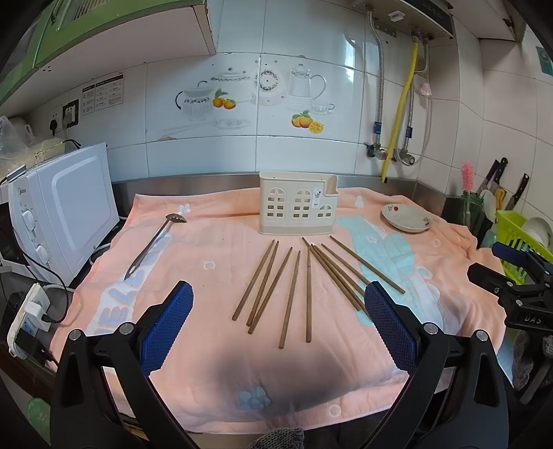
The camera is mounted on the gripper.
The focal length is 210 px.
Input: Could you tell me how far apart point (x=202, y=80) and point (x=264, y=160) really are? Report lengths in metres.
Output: 0.302
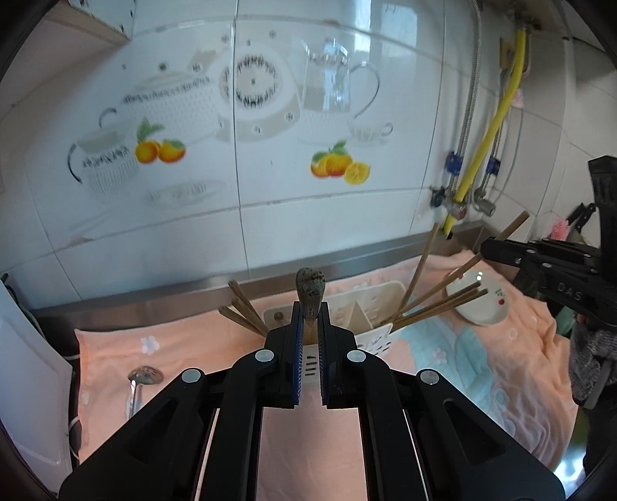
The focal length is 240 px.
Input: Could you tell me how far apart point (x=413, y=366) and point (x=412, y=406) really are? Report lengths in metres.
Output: 0.360
